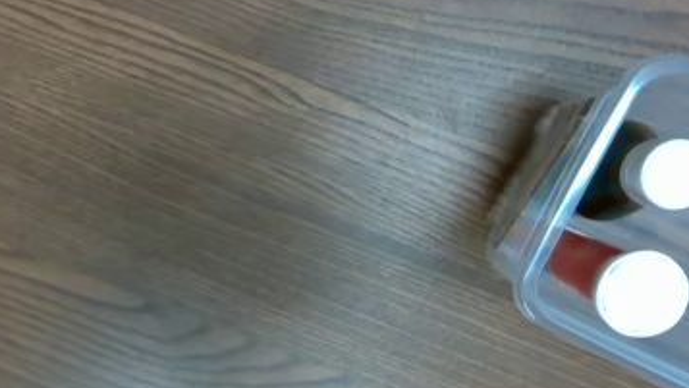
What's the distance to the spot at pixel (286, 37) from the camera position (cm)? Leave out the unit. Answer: 37.6
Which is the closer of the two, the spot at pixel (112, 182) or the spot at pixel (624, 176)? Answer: spot at pixel (624, 176)
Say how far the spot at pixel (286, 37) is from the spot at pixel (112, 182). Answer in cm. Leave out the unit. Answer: 13.8
